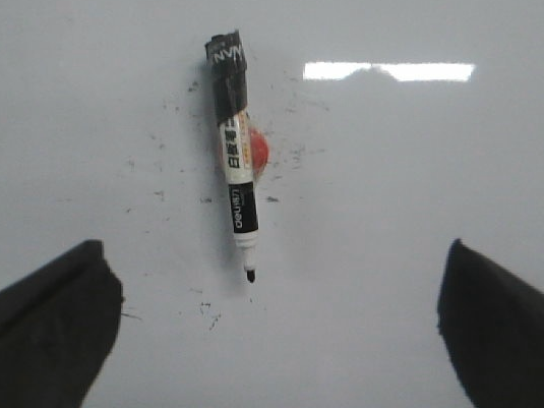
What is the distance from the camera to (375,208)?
306 mm

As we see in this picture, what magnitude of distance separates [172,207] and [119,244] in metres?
0.039

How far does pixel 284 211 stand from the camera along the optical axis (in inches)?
12.05

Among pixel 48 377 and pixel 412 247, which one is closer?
pixel 48 377

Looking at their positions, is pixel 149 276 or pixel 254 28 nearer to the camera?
pixel 254 28

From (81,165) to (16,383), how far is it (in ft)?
0.805

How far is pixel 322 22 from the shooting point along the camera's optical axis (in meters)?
0.283

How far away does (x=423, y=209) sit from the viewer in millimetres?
306

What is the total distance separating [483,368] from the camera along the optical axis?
0.090 meters

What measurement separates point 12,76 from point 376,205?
226mm

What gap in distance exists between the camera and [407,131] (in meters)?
0.297

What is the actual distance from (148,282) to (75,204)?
6.4 centimetres

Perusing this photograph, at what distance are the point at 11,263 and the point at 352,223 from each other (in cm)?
20.7

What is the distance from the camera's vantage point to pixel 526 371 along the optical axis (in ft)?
0.257

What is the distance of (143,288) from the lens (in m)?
0.314

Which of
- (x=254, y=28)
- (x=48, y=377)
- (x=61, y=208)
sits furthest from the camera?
(x=61, y=208)

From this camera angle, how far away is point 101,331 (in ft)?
0.313

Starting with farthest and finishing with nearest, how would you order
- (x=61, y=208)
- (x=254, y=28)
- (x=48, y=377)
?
(x=61, y=208) → (x=254, y=28) → (x=48, y=377)

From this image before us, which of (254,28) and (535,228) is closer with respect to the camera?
(254,28)

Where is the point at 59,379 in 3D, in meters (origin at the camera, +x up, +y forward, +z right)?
(-0.027, 0.082, -0.033)

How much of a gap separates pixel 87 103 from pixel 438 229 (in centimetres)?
22.4

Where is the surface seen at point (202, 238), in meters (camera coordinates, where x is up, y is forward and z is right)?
(-0.021, 0.309, -0.042)

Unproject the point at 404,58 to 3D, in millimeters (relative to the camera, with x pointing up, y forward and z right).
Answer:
(86, 288, 78)
